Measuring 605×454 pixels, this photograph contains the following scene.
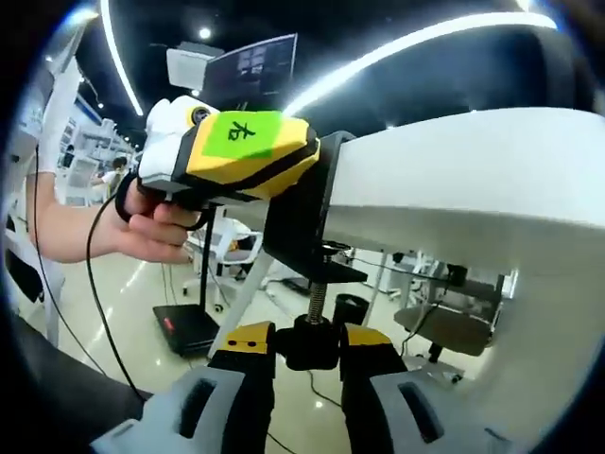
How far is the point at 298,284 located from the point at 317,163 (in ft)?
7.109

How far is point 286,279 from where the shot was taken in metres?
2.277

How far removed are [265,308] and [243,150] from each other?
1608 mm

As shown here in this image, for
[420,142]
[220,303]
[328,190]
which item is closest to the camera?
[420,142]

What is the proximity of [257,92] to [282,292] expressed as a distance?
1754 mm

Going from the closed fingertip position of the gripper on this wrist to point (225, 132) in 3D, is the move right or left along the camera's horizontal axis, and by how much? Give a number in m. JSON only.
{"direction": "left", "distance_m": 0.044}

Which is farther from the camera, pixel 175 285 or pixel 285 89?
pixel 175 285

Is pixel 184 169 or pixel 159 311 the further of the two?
pixel 159 311

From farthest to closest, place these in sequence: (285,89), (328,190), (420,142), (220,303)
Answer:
(220,303) > (285,89) > (328,190) > (420,142)

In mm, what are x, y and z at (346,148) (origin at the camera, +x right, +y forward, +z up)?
(12, 65, 28)

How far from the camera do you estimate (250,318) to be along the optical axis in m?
1.274

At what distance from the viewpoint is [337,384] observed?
74.7cm

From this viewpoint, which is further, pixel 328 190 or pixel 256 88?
pixel 256 88

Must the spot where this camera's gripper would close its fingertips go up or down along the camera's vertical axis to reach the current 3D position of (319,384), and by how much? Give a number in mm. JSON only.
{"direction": "down", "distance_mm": 691}

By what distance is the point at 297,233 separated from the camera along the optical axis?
0.253 ft

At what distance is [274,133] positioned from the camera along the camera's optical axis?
0.201 ft

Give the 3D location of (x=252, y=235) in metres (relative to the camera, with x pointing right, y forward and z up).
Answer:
(-0.455, 1.497, -0.063)

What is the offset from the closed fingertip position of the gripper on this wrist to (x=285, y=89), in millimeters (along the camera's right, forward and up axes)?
(-130, 596, 667)

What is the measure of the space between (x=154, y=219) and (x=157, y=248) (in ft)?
0.082

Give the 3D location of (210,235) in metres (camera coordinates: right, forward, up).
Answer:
(-0.513, 0.919, -0.037)

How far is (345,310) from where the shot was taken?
1.267 m

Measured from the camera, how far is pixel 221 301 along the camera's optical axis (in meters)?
1.330

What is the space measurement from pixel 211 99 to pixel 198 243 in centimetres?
97.3

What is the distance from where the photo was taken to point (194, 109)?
0.417ft

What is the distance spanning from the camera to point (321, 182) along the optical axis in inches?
2.71

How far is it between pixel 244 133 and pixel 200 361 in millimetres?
1019

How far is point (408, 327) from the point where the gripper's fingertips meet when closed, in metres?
0.819
